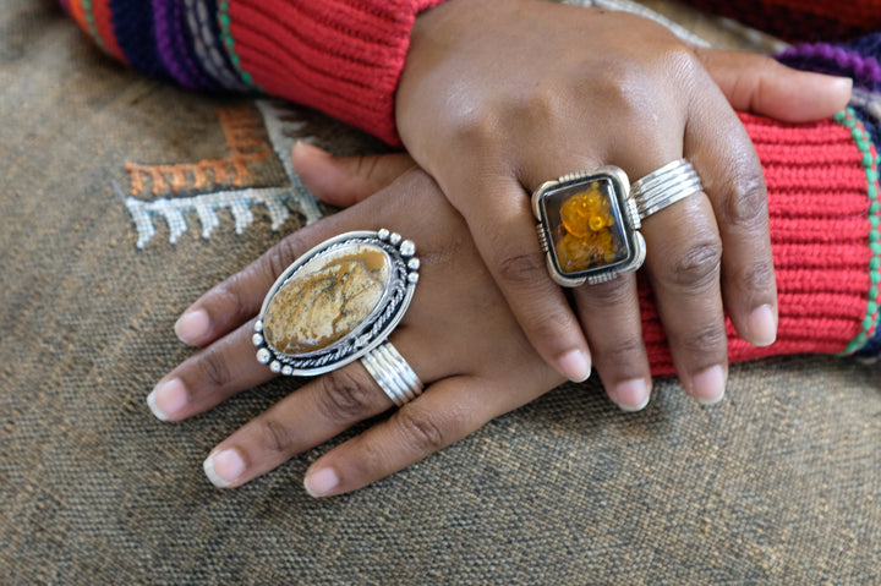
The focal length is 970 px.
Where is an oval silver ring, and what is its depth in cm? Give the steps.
Position in the image: (337, 302)
Endpoints: (258, 361), (412, 244)
Apparent size = √((412 − 258)² + (361 − 244)²) = 193 px
Actual size ≈ 6.2 cm
Distance = focal length × actual size / apparent size = 970 × 6.2 / 193 = 31.2 cm
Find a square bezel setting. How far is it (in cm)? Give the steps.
Position in the image: (587, 226)
Endpoints: (581, 174), (595, 281)
Apparent size = √((595 − 581)² + (281 − 174)²) = 108 px
Actual size ≈ 3.2 cm
Distance = focal length × actual size / apparent size = 970 × 3.2 / 108 = 28.7 cm
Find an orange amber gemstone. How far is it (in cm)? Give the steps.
Position in the image: (587, 229)
Endpoints: (584, 270), (592, 181)
Apparent size = √((592 − 584)² + (270 − 181)²) = 89 px
Actual size ≈ 2.6 cm
Distance = focal length × actual size / apparent size = 970 × 2.6 / 89 = 28.3 cm
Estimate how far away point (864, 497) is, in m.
0.321
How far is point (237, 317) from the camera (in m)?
0.329
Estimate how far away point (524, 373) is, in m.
0.316
